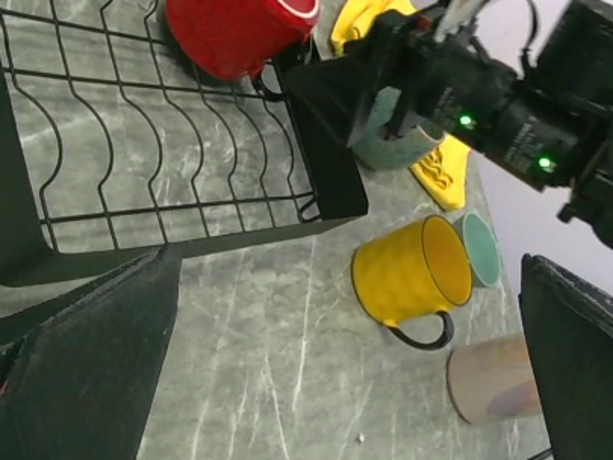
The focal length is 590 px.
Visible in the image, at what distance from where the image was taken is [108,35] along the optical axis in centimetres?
43.2

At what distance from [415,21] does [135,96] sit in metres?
0.209

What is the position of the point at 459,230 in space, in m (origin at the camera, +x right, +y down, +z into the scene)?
(0.173, 0.001, 0.657)

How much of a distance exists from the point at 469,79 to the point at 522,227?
0.572 meters

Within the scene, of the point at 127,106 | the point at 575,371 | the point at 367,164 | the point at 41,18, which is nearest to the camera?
the point at 575,371

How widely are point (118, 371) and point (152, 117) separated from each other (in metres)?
0.347

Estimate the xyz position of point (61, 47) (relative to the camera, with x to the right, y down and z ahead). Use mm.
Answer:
(-160, -120, 399)

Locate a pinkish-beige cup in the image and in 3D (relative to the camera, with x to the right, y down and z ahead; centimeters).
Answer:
(495, 380), at (19.4, 15.4, 59.8)

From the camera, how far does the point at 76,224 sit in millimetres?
370

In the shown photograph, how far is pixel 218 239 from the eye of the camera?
1.171 feet

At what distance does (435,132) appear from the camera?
61.6 cm

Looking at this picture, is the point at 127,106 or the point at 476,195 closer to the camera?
the point at 127,106

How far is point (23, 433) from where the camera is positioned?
0.091 metres

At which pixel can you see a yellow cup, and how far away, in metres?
(412, 271), 0.518 metres

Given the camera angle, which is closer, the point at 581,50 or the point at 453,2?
the point at 581,50

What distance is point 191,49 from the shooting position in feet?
1.481

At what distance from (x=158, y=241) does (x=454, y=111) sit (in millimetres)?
216

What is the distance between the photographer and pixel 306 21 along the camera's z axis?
1.411ft

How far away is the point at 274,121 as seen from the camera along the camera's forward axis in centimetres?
54.5

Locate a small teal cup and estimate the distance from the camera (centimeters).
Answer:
[480,248], 70.1 centimeters
